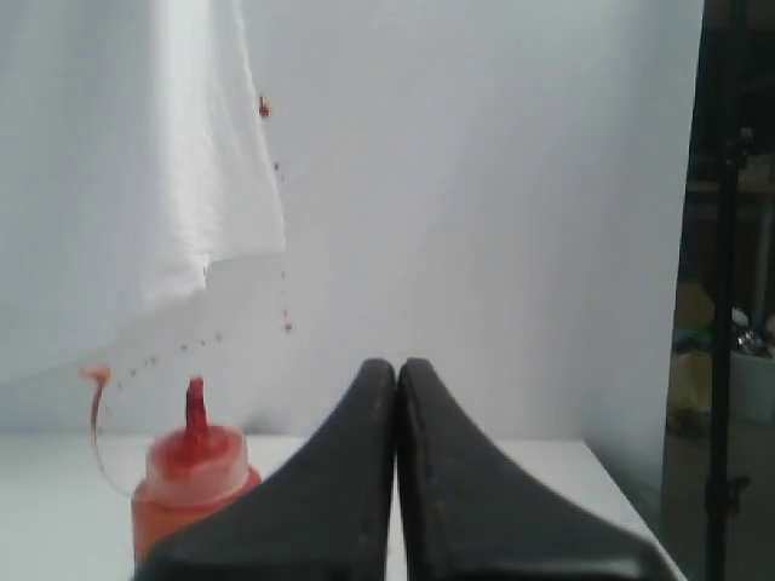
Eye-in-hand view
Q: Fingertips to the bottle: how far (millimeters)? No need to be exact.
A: 229
